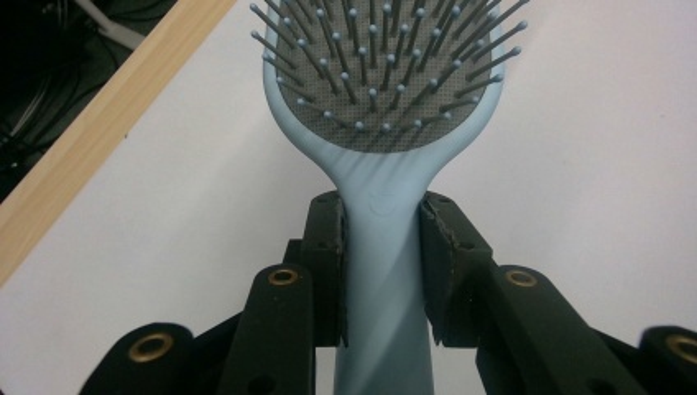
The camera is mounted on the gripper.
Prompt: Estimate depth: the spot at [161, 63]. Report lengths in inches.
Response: 14.8 in

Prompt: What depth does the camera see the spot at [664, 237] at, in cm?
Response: 21.8 cm

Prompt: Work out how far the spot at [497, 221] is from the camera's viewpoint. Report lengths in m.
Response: 0.239 m

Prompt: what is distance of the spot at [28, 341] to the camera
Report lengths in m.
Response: 0.272 m

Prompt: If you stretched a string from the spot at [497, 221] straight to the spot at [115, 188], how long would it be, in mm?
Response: 309 mm

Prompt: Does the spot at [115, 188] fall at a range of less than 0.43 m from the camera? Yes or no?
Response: yes

